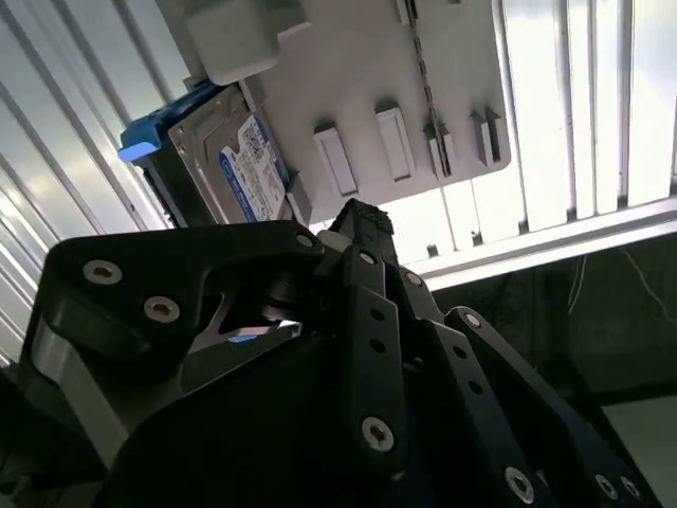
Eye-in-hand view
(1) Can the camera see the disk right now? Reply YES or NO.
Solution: YES.
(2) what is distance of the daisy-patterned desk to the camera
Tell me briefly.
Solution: The camera can't see the daisy-patterned desk from here.
